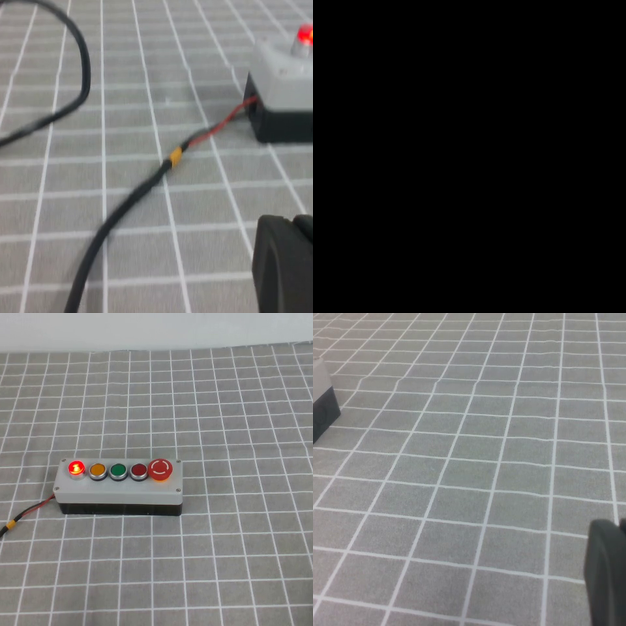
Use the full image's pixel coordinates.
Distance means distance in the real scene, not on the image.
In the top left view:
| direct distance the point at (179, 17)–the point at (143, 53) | 12.2 cm |
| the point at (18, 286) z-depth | 24.0 cm |
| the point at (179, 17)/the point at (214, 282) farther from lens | The point at (179, 17) |
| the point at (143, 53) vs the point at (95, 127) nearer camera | The point at (95, 127) |
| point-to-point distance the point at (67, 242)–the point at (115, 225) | 3.5 cm |
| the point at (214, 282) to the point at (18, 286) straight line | 12.1 cm |
